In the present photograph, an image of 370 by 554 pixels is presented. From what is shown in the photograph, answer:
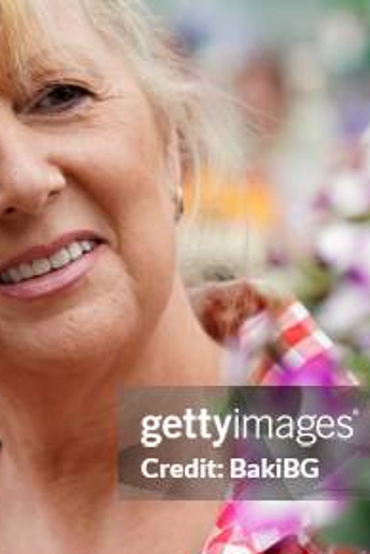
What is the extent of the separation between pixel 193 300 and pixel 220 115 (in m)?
0.16

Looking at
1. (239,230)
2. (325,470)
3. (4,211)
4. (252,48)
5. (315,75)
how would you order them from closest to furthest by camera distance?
(325,470), (4,211), (239,230), (252,48), (315,75)

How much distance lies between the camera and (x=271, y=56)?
439 cm

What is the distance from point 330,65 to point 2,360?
206 inches

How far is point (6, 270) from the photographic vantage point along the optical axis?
87 centimetres

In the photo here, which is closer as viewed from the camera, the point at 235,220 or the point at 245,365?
the point at 245,365

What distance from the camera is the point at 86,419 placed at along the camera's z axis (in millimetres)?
942

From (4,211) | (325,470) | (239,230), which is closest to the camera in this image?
(325,470)

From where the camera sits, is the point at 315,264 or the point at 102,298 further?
the point at 102,298

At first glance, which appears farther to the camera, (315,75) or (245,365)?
(315,75)

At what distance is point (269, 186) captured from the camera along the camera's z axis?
2.45 metres

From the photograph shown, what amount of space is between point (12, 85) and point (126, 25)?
0.13 meters

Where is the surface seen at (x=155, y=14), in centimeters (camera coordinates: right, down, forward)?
(-2, -20, 104)

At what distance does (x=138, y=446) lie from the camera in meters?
0.78

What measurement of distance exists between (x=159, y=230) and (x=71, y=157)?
81mm

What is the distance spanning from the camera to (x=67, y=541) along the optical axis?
0.97 metres

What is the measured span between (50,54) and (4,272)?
14 cm

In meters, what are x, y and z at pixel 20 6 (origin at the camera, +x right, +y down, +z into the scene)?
(-0.10, -0.17, 0.85)

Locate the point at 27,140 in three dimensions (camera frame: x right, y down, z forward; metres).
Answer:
(-0.10, -0.08, 0.86)

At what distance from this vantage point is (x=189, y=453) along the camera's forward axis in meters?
0.74

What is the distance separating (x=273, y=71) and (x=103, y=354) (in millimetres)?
3041

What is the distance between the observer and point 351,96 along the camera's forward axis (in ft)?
17.5

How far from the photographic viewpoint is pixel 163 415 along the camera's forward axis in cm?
78
